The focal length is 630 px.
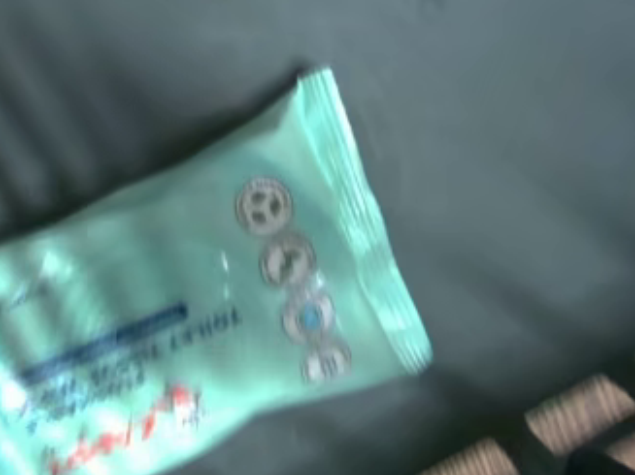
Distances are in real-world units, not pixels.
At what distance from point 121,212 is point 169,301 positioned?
2.6 cm

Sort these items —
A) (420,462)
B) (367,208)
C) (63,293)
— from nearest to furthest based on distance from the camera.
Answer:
(63,293) < (367,208) < (420,462)

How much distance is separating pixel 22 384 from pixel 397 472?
0.111 metres

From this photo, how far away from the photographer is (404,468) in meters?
0.191

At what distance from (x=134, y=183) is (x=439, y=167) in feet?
0.280

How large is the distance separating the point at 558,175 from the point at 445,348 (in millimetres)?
60

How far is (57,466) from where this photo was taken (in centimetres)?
15.4

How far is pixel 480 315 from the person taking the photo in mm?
199

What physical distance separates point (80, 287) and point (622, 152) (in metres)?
0.158

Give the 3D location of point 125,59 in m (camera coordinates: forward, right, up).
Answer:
(0.159, -0.050, 0.046)

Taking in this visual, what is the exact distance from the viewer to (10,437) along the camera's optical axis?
15.0 centimetres

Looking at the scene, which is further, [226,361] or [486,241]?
[486,241]

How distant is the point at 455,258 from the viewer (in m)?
0.193

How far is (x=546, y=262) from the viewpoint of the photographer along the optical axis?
0.658ft

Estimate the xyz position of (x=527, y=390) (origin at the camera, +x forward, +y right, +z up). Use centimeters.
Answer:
(20.0, 6.2, -4.6)

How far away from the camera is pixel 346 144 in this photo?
0.559 ft

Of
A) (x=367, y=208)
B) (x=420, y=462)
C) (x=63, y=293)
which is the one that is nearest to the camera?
(x=63, y=293)

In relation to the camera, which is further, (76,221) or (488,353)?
(488,353)

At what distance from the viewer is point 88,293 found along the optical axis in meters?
0.151

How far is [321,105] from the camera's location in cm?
17.0

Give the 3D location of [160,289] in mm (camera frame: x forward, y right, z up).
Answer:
(155, -40, -13)

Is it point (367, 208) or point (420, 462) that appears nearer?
point (367, 208)
